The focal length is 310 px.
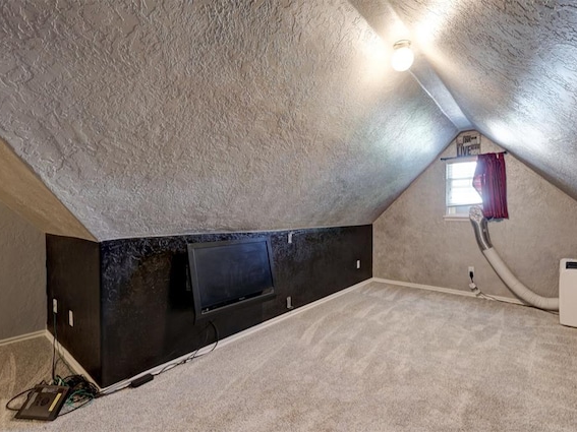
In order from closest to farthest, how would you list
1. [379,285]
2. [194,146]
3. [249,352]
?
[194,146] < [249,352] < [379,285]

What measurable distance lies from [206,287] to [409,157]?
8.99ft

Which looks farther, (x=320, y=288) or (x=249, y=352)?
(x=320, y=288)

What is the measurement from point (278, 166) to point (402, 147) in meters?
1.68

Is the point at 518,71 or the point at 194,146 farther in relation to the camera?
the point at 194,146

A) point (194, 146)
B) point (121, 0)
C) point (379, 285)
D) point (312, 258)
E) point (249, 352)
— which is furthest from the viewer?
point (379, 285)

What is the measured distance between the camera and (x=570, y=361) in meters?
2.36

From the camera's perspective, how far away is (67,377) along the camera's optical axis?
2.20m

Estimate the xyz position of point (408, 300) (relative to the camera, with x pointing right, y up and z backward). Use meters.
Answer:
(1.56, -1.09, -3.95)

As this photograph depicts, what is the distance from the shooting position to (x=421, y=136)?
3402mm

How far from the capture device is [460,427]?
1664 millimetres

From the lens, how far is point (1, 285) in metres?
2.90

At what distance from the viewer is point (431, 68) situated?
7.05 feet

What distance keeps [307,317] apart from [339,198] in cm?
136

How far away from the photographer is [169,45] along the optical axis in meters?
1.25

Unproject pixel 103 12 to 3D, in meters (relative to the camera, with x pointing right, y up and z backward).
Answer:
(-0.63, 0.69, -1.06)

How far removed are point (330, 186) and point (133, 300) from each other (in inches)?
77.2

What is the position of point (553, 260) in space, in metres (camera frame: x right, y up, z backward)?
(3.16, -0.53, -3.59)

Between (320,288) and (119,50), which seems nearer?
(119,50)

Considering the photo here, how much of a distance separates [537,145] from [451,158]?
6.20ft

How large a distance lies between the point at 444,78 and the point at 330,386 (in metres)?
2.33

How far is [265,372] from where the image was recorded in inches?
87.9

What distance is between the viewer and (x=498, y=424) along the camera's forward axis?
168 centimetres
